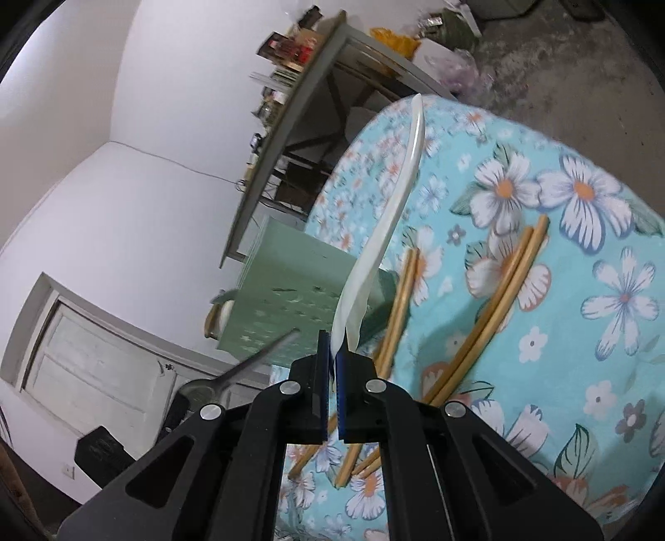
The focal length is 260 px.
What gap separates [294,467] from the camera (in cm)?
25.9

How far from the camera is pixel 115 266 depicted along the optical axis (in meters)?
1.317

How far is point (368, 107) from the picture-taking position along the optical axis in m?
1.143

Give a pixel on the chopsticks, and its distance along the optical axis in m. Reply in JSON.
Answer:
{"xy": [491, 308], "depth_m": 0.134}

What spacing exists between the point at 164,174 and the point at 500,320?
2.706m

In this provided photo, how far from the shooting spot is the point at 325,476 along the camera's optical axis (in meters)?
0.208

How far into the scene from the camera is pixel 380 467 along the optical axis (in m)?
0.159

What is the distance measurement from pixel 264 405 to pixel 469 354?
12.7 centimetres

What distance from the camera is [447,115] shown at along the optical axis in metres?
0.246

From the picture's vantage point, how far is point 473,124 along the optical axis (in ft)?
0.652

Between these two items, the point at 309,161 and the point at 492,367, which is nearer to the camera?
the point at 492,367

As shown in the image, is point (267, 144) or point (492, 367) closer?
point (492, 367)

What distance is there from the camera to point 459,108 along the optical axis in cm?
24.0

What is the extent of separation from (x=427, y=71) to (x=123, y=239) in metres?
2.295

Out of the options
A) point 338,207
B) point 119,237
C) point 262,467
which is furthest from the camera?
point 119,237

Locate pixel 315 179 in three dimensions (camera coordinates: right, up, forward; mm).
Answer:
(-107, 732, 1861)

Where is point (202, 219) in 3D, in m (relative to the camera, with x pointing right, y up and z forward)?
(-1.057, 0.460, 1.920)

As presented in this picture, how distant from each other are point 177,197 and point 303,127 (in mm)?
1259
